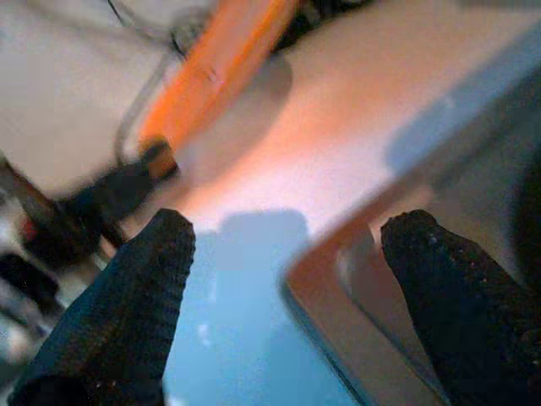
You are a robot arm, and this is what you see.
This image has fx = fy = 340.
distance the point at x=316, y=96 to the point at x=340, y=392 (millimetres): 236
the point at x=340, y=392 depth estimate (millimetres): 117
sensor-to-point at x=328, y=158 distance (millimetres): 232
camera-to-point at x=316, y=96 distance (millimetres): 293
sensor-to-point at x=467, y=242 distance (millimetres): 77
measured depth of the point at x=246, y=360 (millimetres): 149
